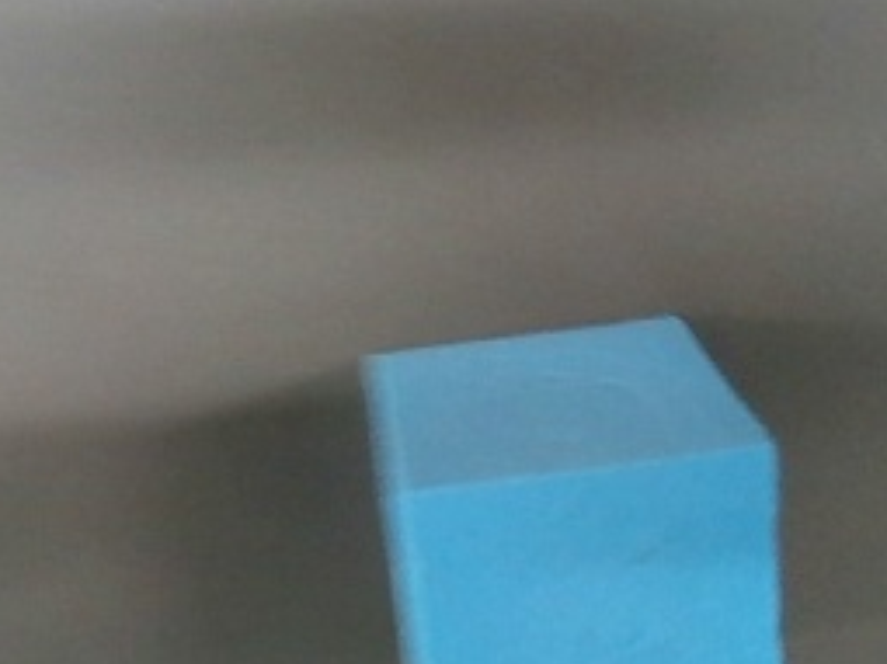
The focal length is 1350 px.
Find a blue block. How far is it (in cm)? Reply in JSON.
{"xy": [575, 481], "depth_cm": 18.1}
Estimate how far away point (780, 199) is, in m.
0.23
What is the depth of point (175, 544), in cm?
25.3
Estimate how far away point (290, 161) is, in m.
0.23
